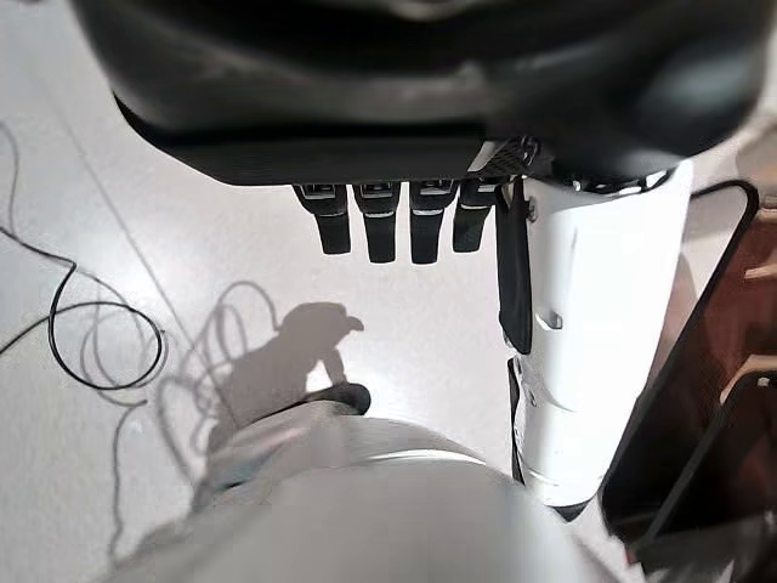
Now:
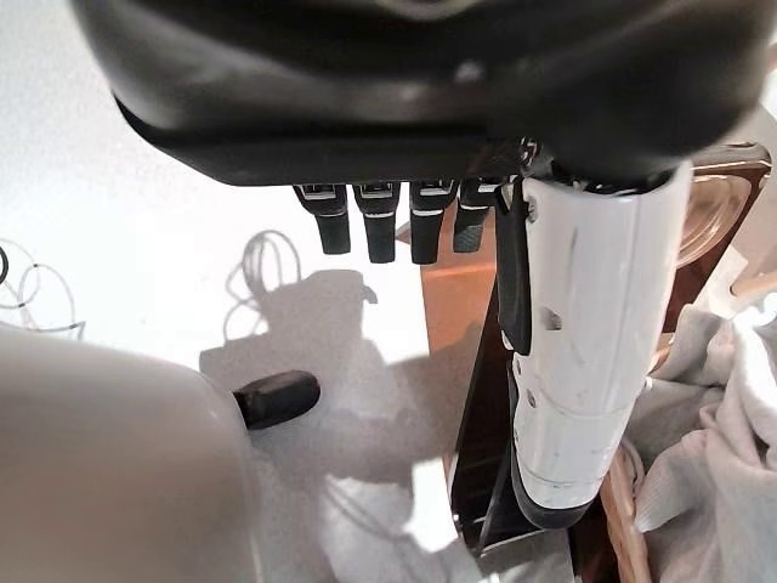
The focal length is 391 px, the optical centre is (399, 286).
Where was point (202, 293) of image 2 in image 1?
[381, 290]
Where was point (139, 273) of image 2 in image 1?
[332, 272]
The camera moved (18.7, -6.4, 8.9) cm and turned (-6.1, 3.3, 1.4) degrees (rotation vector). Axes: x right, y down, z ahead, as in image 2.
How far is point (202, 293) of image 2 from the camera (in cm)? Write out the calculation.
Match in image 1: (381, 290)
Lens distortion: small
Corrected for the turn = (381, 290) rotated by (6.1, -3.3, -1.4) degrees = (358, 249)
Shift in x = 358 − 202 = 156 px
Pixels from centre = 358 − 399 = -41 px
Depth = (focal length × move right − pixels from centre × move ahead) / shift = (391 × 18.7 − (-41) × 8.9) / 156 = (7311.7 − (-364.9)) / 156 = 7676.6 / 156 = 49.2 cm
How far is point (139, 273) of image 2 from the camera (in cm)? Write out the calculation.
Match in image 1: (332, 272)
Lens distortion: small
Corrected for the turn = (332, 272) rotated by (6.1, -3.3, -1.4) degrees = (307, 232)
Shift in x = 307 − 139 = 168 px
Pixels from centre = 307 − 399 = -92 px
Depth = (focal length × move right − pixels from centre × move ahead) / shift = (391 × 18.7 − (-92) × 8.9) / 168 = (7311.7 − (-818.8)) / 168 = 8130.5 / 168 = 48.4 cm
